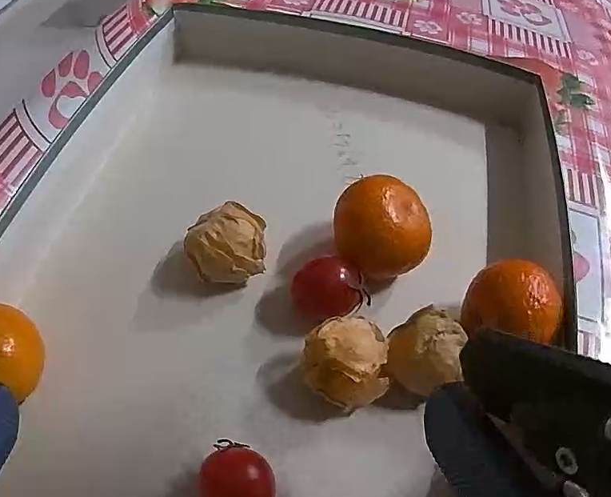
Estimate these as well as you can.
Prompt: Need the farther of the spot at pixel <158, 216> and the small red tomato located at <236, 486> from the camera. Answer in a sentence.
Response: I think the spot at pixel <158, 216>.

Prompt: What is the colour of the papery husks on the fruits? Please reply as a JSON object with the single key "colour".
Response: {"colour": "tan"}

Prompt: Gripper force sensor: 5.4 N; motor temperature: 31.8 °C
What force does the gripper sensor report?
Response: The gripper force sensor reports 5.4 N.

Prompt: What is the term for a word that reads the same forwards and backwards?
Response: Such a word is called a palindrome.

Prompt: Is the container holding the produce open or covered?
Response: The container is open at the top.

Prompt: Which is the more faraway one, the spot at pixel <441, 422> or the spot at pixel <547, 196>? Answer in a sentence.
Response: It would be the spot at pixel <547, 196>.

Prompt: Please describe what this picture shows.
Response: A shallow, pale box on a patterned tablecloth holds orange citrus fruits, small red tomatoes and papery husk fruits, with parts of a gripper visible at the edges.

Prompt: More than 10 cm between the camera and the white tray located at <72, 208>? Write 1 for yes and 0 for no.
Response: 1

